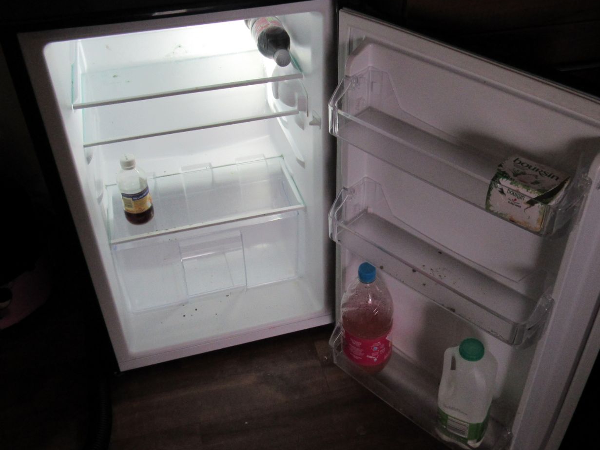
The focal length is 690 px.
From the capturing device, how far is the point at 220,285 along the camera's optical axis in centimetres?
180

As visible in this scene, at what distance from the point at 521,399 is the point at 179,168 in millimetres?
1019

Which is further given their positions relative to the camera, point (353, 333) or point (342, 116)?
point (353, 333)

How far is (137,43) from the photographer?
5.18 feet

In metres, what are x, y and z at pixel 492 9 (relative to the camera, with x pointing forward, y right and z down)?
(1.24, 0.35, -0.40)

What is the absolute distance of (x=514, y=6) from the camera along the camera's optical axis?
1.25 m

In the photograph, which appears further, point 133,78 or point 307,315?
point 307,315

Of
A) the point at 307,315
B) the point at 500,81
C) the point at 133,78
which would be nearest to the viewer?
the point at 500,81

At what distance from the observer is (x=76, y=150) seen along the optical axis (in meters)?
1.33

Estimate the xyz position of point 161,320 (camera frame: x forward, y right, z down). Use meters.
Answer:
(1.73, -0.34, 0.24)

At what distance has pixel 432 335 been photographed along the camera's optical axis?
1496mm

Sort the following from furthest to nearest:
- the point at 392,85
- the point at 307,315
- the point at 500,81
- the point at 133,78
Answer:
the point at 307,315 > the point at 133,78 > the point at 392,85 > the point at 500,81

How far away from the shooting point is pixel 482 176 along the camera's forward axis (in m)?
1.05

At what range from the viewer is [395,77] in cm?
120

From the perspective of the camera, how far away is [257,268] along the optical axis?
1836 millimetres

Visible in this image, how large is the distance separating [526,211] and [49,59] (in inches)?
32.9

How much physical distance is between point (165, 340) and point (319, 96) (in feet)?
2.36

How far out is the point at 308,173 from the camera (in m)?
1.61

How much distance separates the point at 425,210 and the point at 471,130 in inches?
9.1

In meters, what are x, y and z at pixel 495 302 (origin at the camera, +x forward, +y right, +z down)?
(1.21, 0.35, 0.14)

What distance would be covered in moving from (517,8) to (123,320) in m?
1.10

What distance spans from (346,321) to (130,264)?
0.56 meters
